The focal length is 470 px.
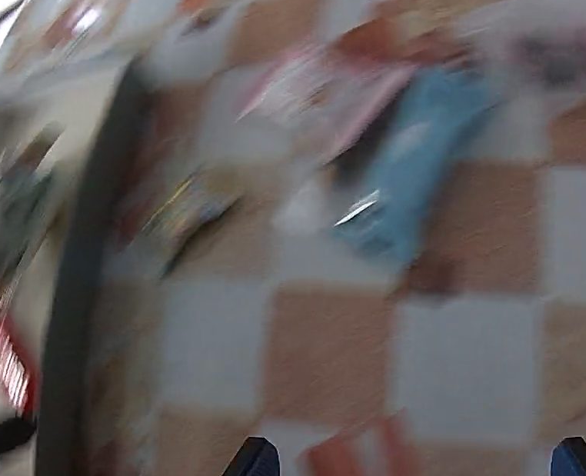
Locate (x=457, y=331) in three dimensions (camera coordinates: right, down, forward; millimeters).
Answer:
(70, 40, 192)

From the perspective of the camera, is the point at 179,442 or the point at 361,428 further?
the point at 179,442

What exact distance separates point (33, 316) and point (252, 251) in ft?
0.571

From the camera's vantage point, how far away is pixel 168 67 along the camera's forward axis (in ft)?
1.033

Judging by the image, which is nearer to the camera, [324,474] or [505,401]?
[505,401]

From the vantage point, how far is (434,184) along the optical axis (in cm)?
21.0

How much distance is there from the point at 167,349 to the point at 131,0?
30.9 centimetres

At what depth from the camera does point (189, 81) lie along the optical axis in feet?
0.986

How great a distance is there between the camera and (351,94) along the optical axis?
24.7cm

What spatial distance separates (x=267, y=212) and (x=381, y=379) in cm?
10.2

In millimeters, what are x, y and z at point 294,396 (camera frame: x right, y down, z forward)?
(-1, 72, 211)

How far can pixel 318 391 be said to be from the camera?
20.8cm

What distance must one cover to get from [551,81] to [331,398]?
7.60 inches

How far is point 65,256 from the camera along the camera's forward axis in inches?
9.60

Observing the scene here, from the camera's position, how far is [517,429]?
16.9cm

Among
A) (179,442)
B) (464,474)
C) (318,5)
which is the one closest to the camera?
(464,474)

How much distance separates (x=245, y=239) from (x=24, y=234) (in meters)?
0.135

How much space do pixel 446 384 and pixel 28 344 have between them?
269 mm

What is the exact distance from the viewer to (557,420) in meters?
0.164

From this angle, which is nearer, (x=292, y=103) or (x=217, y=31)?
(x=292, y=103)

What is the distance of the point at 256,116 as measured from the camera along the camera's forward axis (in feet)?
0.879

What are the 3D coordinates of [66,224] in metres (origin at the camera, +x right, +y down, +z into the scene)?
(-0.129, -0.012, 0.248)

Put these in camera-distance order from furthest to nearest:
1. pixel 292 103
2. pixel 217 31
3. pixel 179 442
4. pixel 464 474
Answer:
1. pixel 217 31
2. pixel 292 103
3. pixel 179 442
4. pixel 464 474
